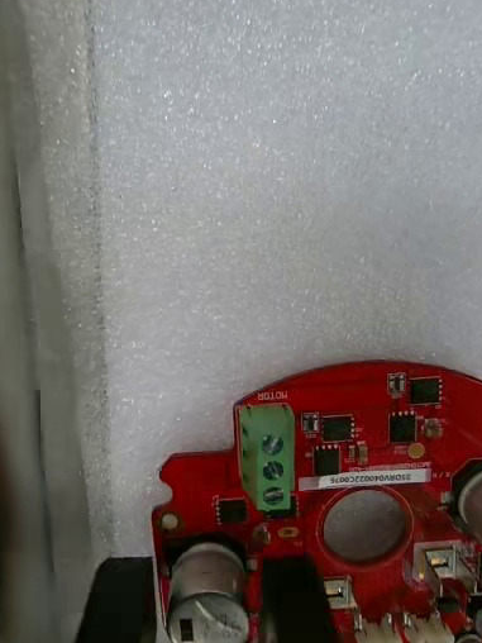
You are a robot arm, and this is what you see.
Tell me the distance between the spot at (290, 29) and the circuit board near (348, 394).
about 68 millimeters
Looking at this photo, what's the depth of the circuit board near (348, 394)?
about 103 millimeters
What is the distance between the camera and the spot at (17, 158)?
about 86 millimeters
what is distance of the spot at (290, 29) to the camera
about 85 millimeters
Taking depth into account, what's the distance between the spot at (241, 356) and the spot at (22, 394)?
about 43 millimeters
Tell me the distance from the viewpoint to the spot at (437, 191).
about 95 millimeters
